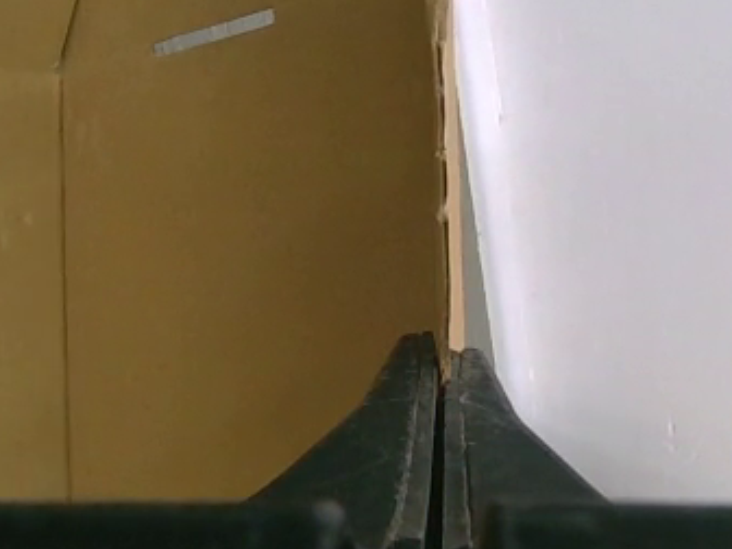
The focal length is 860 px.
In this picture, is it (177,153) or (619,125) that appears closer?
(177,153)

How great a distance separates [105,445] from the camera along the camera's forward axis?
29.2cm

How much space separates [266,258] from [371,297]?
0.131 ft

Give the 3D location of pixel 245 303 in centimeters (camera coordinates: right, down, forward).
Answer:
(-3.3, 0.8, 24.2)

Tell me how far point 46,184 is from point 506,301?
0.345 m

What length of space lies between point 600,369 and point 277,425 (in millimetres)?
369

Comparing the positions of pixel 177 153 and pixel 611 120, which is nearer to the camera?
pixel 177 153

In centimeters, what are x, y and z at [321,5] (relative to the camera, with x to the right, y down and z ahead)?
(-1.1, -6.9, 22.0)

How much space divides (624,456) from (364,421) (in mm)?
504

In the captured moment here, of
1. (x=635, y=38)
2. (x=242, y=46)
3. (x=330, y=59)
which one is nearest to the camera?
(x=330, y=59)

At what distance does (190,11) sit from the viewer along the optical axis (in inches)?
10.01

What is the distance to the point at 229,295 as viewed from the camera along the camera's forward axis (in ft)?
0.807

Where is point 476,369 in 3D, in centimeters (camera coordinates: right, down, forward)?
(1.6, 1.4, 12.2)

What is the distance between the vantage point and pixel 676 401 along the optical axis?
529mm

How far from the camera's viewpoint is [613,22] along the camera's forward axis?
0.481 m

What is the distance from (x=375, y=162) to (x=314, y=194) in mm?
21

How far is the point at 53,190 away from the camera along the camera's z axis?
0.302 metres

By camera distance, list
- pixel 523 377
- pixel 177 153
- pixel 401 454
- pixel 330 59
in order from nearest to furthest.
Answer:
pixel 401 454 < pixel 330 59 < pixel 177 153 < pixel 523 377

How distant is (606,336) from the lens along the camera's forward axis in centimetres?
54.4

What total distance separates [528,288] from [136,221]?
345mm

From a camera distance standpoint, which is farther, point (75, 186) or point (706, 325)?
point (706, 325)

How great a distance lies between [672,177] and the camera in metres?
0.487

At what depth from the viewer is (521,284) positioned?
1.869 feet
